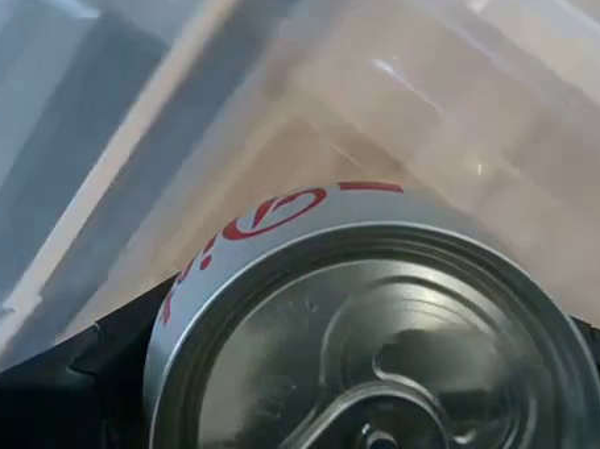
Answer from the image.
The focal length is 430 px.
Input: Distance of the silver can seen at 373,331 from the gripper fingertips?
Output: The silver can seen at 373,331 sits 41 millimeters from the gripper's fingertips.
